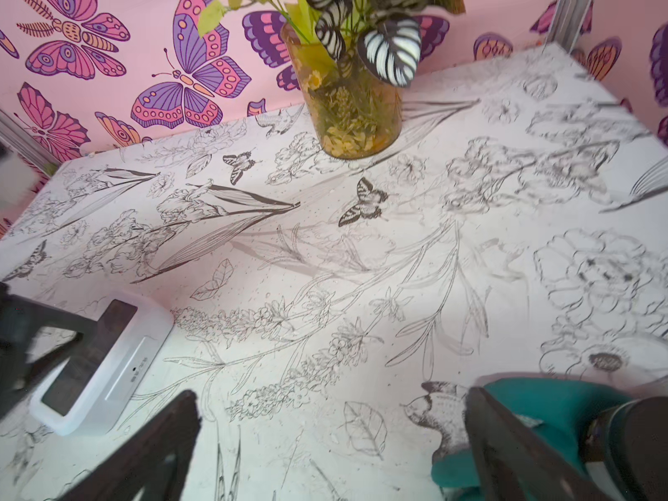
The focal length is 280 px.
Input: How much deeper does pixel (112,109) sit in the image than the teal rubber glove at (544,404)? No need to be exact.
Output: 0.42 m
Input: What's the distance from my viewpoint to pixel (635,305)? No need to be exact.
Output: 0.26 m
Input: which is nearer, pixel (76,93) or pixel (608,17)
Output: pixel (608,17)
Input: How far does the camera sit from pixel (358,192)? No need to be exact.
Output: 0.41 m
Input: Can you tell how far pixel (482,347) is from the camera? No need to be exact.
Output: 0.27 m
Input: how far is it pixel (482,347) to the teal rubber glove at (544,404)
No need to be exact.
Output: 0.06 m
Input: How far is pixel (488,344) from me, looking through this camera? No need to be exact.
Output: 0.27 m
